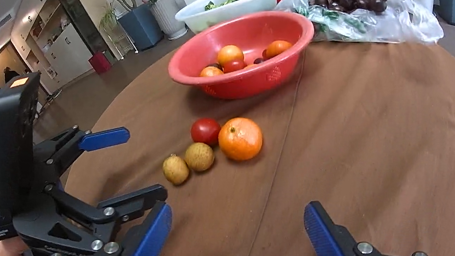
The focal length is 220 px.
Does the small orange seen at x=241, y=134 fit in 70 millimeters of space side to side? Yes.
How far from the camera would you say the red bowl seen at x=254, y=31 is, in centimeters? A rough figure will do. 31 centimeters.
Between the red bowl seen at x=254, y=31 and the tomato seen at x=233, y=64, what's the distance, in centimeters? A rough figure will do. 10 centimeters.
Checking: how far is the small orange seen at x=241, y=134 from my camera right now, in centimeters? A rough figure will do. 18 centimeters.
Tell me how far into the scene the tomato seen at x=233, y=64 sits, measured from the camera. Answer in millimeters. 271 millimeters.
